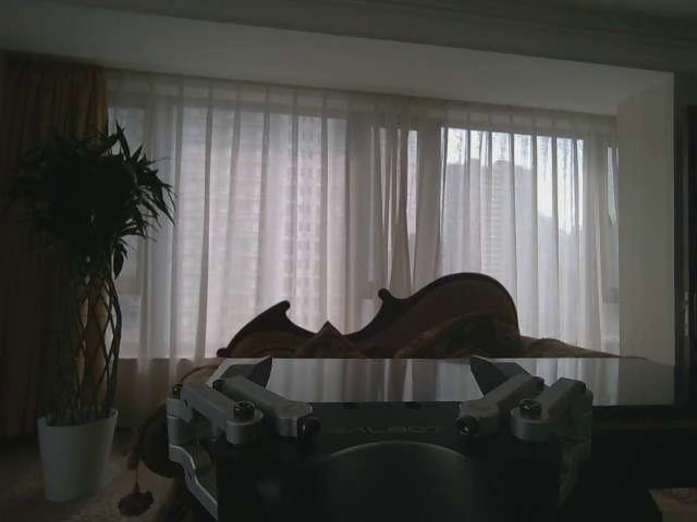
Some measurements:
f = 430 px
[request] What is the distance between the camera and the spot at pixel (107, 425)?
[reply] The camera is separated from the spot at pixel (107, 425) by 1.99 meters.
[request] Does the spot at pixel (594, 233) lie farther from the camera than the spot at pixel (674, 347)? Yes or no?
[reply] yes
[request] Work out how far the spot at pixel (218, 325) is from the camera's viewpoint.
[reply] The range from the camera to the spot at pixel (218, 325) is 2.81 meters.
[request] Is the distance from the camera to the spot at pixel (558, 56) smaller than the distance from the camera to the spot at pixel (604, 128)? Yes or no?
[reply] yes
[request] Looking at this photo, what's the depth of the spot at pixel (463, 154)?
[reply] The camera sees the spot at pixel (463, 154) at a depth of 3.13 meters.
